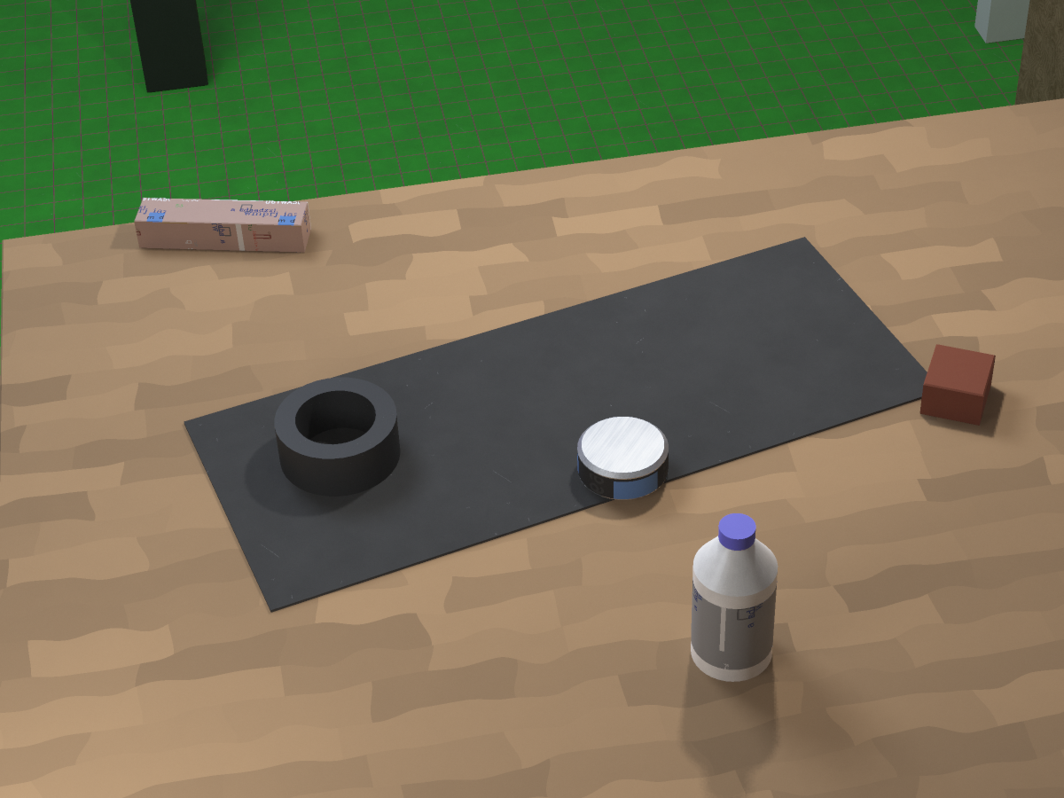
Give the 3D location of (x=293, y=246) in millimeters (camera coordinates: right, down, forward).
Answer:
(-255, -163, 2206)

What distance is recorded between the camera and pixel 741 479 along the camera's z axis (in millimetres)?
1925

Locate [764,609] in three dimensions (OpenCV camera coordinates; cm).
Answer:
(19.2, 17.3, 169.3)

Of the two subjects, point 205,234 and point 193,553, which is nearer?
point 193,553

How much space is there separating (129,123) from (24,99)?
225mm

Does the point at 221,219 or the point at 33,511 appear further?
the point at 221,219

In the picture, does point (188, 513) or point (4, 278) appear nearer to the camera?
point (188, 513)

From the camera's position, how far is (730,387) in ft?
6.621

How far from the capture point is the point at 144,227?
2.206 m

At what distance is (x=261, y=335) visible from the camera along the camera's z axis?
6.913ft

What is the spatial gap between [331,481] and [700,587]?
399mm

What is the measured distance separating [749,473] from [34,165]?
204.6 centimetres

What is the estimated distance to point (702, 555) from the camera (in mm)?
1692

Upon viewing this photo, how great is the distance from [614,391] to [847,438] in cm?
23.2

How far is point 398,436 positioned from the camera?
1948 millimetres

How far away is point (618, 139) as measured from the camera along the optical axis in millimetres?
3605

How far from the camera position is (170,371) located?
2069 millimetres

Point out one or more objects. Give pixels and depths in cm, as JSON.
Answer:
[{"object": "can", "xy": [622, 457], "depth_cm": 189.6}]
